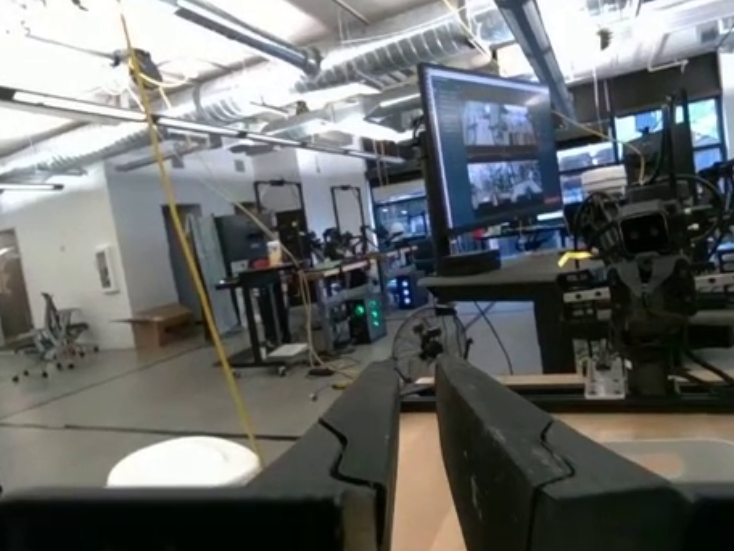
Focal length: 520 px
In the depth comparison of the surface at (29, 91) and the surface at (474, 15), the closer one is the surface at (29, 91).
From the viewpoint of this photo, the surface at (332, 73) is 4.62 m away.
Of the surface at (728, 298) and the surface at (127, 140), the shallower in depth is the surface at (728, 298).
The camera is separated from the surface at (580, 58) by 4.95 m.
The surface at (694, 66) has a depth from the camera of 5.06 m.
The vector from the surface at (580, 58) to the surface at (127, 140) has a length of 4.76 m.
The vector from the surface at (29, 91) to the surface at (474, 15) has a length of 3.31 m.
